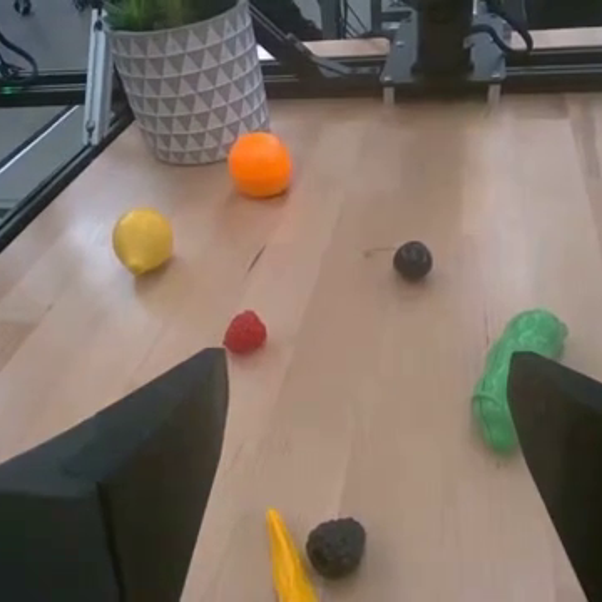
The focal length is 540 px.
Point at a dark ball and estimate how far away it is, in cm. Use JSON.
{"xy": [336, 537], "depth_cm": 22.9}
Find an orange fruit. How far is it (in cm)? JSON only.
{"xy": [261, 166], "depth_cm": 44.4}
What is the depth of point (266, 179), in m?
0.448
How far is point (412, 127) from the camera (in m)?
0.533
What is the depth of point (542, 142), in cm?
48.0
